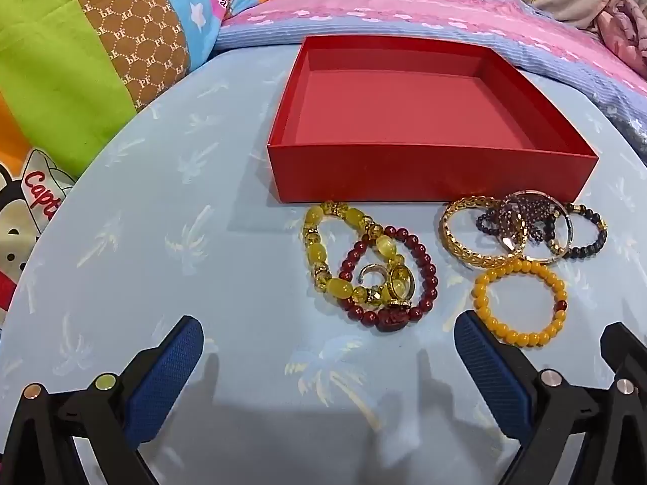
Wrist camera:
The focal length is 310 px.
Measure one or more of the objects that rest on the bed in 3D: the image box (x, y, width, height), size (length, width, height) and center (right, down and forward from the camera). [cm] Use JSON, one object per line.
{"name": "gold bangle", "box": [439, 196, 89, 72], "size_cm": [5.8, 5.8, 1.5], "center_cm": [10.3, -0.7, 18.0]}

